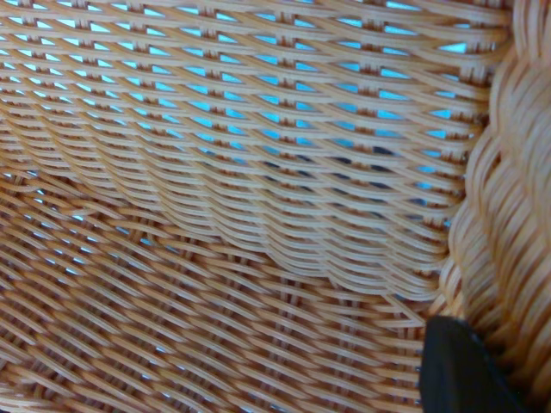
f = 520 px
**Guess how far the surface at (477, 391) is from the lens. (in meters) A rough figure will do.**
0.09 meters

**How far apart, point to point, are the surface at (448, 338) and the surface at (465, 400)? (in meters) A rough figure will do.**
0.02 meters

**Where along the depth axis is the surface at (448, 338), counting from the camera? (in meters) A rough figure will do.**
0.11 meters

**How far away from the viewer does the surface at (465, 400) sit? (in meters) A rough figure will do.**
0.09 meters

